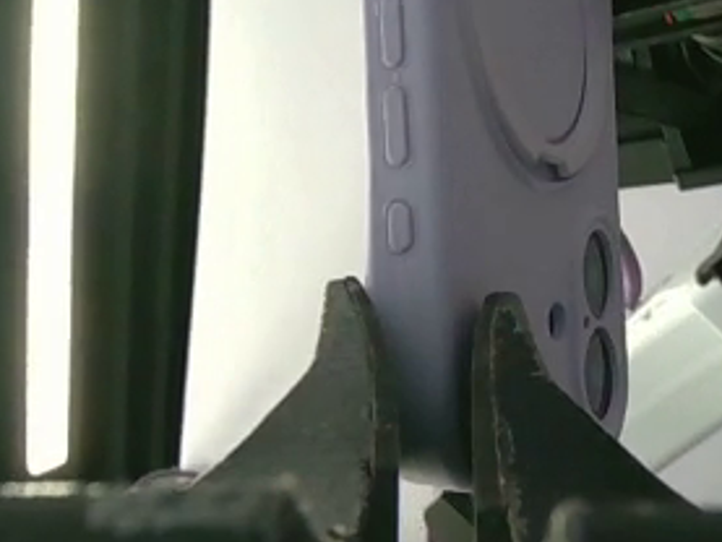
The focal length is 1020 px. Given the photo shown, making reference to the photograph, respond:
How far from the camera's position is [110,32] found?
2.403 m

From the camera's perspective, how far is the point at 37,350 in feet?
8.110

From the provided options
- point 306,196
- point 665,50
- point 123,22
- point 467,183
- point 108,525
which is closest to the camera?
point 108,525

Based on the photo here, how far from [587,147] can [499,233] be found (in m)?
0.041

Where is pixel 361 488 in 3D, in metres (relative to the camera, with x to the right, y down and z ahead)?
(0.000, 0.017, 0.083)

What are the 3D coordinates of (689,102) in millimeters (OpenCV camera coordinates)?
(108, -55, 323)

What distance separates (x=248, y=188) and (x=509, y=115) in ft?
2.831

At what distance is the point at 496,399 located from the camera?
102mm

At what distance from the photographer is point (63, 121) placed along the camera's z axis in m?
2.354

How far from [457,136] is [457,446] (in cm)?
4.1

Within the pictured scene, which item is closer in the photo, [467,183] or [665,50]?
[467,183]

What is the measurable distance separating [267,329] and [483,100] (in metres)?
0.901

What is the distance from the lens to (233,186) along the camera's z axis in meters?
1.014

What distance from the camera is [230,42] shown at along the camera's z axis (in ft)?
3.180

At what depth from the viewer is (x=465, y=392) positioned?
0.132 metres

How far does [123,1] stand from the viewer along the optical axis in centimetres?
240.5

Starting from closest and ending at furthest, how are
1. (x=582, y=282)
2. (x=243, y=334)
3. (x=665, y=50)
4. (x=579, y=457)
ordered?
(x=579, y=457) → (x=582, y=282) → (x=665, y=50) → (x=243, y=334)

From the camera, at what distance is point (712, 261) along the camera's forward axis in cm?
34.9

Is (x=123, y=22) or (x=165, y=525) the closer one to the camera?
(x=165, y=525)

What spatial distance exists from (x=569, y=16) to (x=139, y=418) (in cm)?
282.2

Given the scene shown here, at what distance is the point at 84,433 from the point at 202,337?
176.2 cm

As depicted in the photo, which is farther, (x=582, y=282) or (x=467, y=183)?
(x=582, y=282)

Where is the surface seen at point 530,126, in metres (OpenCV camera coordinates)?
(0.027, -0.023, 0.158)
